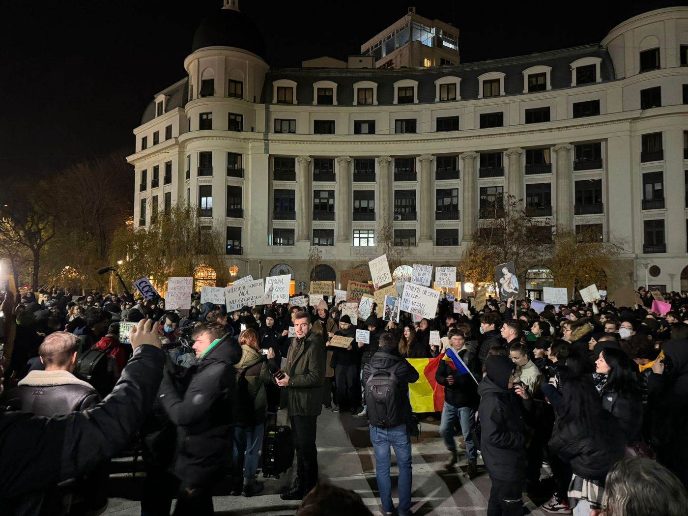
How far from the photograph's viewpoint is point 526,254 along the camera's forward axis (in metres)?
40.0

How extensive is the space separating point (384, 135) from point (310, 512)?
1935 inches

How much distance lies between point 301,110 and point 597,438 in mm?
48816

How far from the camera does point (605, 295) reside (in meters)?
25.9

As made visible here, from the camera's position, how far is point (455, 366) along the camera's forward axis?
7445 millimetres

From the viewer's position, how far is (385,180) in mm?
49719

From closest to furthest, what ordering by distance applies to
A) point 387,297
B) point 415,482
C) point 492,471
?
point 492,471 → point 415,482 → point 387,297

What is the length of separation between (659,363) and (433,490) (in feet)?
10.8

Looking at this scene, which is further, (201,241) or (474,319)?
(201,241)

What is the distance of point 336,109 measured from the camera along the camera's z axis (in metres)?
50.1

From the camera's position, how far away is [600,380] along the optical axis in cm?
571

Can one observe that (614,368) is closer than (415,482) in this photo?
Yes

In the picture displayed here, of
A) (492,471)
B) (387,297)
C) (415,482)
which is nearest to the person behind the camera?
(492,471)

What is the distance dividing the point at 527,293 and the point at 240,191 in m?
28.7

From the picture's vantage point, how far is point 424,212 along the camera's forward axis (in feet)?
160

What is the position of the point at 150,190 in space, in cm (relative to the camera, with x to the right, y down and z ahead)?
(-2163, -748, 5491)

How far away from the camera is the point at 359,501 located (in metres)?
1.89

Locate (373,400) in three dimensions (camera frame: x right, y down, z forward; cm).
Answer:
(34, 164, 569)

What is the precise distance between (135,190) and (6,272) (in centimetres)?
5384

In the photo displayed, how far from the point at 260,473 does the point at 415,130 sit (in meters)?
46.1

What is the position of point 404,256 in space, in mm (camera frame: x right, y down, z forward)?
(5719, -117, 46750)

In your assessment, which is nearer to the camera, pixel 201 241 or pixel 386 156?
pixel 201 241

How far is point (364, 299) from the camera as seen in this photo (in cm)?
1459
